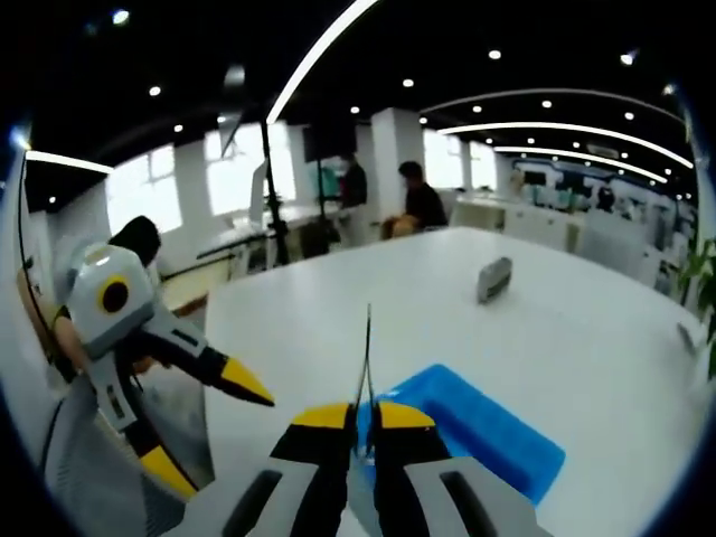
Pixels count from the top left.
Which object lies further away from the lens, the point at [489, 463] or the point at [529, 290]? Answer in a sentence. The more distant is the point at [529, 290].
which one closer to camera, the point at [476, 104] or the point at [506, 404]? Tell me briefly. The point at [506, 404], I think.
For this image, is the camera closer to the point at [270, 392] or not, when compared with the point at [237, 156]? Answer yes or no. yes
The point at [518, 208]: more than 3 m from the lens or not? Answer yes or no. no
